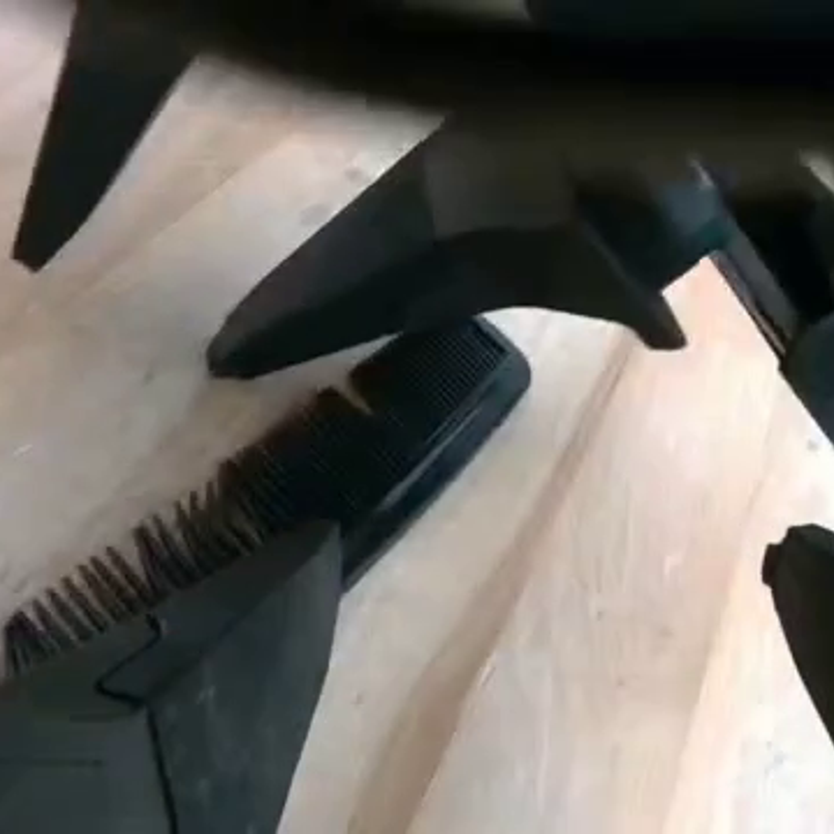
What's the distance between the gripper's fingertips and the comb at [408, 418], in mm?
37
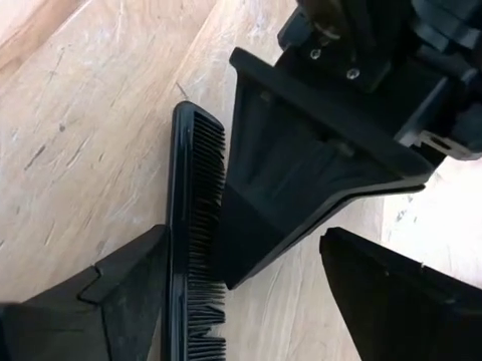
What's the distance between the gripper's fingertips and the black comb at [195, 201], in mm?
22
